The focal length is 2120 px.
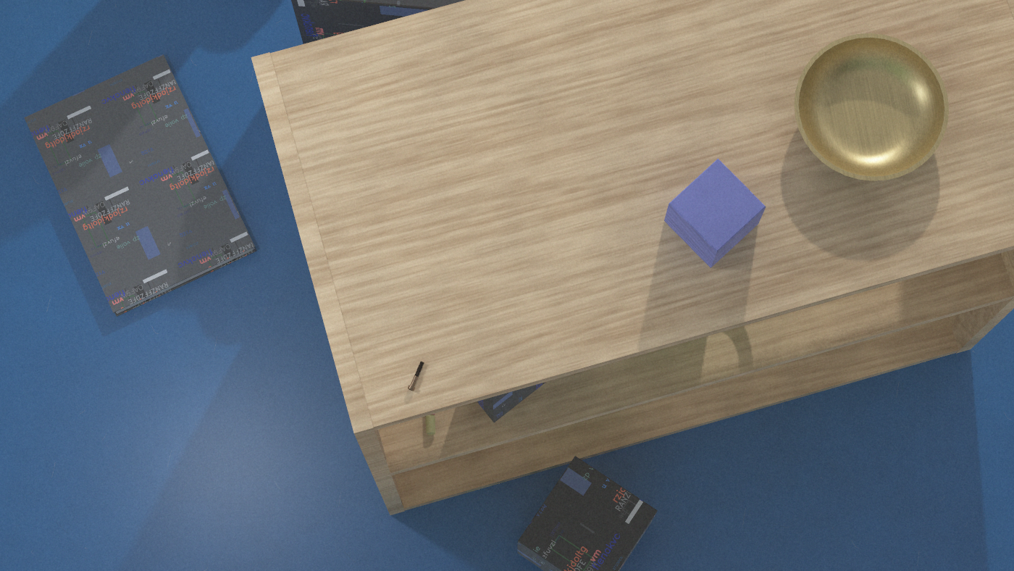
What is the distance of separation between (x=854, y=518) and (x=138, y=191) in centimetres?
68.3

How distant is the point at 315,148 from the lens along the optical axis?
4.724 feet

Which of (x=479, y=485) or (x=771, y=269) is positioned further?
(x=479, y=485)

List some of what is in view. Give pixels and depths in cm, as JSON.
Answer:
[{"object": "book", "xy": [140, 185], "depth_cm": 186.8}, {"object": "bowl", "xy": [871, 106], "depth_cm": 144.2}]

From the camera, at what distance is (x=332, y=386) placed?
1843 millimetres

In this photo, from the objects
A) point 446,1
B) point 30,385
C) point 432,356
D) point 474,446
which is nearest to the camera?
point 432,356

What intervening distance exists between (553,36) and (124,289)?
1.838 ft

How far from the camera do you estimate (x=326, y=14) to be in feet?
5.72

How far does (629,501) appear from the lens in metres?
1.73

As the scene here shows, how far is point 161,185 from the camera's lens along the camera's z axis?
6.127ft

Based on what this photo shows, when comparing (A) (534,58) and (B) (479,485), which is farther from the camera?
(B) (479,485)

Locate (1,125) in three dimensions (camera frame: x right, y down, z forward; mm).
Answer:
(-451, -143, 1898)

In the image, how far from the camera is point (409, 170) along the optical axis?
1.44m

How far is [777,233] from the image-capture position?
1.43 metres

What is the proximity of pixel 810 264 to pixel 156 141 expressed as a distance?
2.282 feet

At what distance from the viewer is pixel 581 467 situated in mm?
1734

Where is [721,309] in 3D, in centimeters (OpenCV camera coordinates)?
(14.2, 1.6, 141.4)

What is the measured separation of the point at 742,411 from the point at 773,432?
3.4 centimetres
